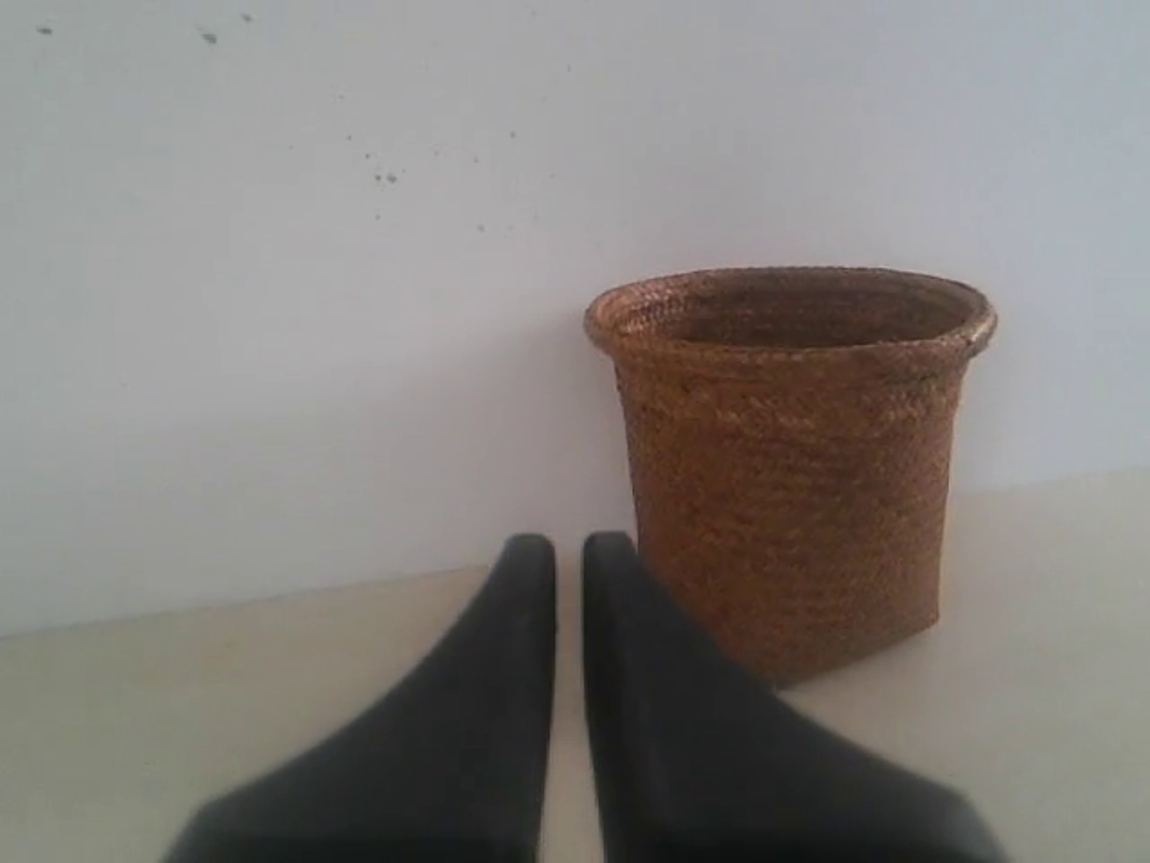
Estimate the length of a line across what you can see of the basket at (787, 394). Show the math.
True span ≈ 30.3 cm
Edges: (790, 268), (790, 682)
Span in pixels = 682 - 268 = 414 px
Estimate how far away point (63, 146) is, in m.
0.575
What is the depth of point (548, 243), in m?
0.658
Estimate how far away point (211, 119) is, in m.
0.586
